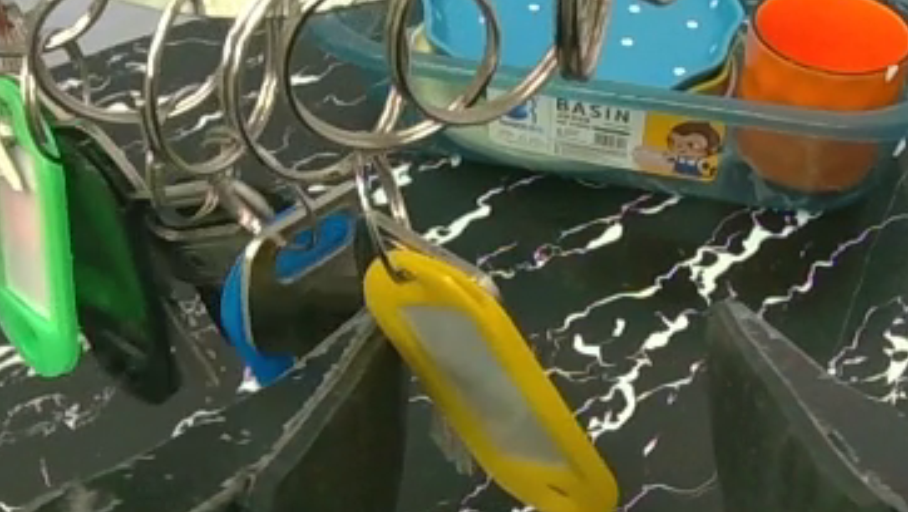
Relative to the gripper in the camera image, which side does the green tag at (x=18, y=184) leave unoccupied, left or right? right
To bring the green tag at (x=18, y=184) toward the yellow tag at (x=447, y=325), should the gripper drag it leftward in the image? no
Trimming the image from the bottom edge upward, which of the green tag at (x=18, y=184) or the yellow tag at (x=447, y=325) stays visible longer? the green tag
